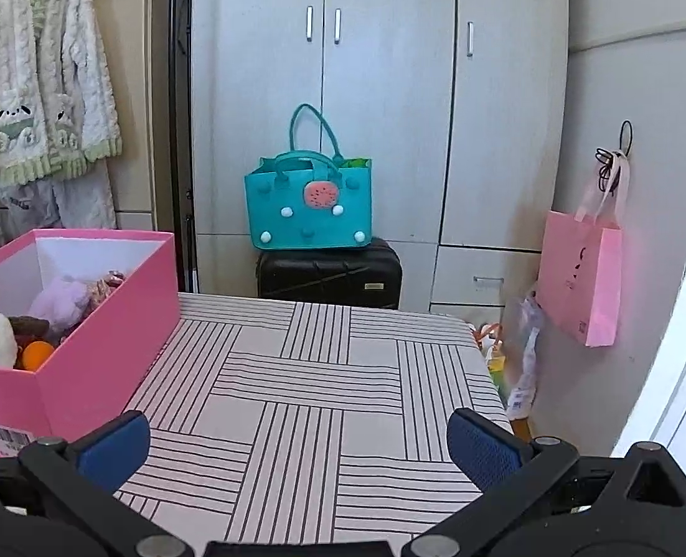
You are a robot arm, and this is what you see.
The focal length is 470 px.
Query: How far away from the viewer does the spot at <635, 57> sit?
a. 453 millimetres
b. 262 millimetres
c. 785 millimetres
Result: c
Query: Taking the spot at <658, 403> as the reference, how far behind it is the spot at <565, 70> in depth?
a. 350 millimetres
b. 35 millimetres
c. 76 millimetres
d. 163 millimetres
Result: a
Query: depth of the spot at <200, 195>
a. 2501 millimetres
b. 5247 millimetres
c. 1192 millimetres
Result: c
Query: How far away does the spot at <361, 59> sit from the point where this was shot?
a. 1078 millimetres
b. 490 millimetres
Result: a
